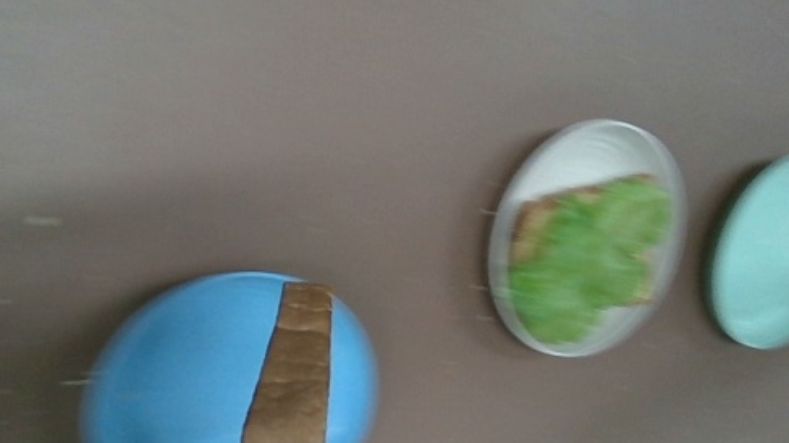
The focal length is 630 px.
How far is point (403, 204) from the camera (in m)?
0.468
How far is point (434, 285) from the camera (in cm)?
49.9
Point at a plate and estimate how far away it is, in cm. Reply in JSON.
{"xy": [603, 149], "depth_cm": 52.4}
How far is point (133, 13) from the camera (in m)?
0.363
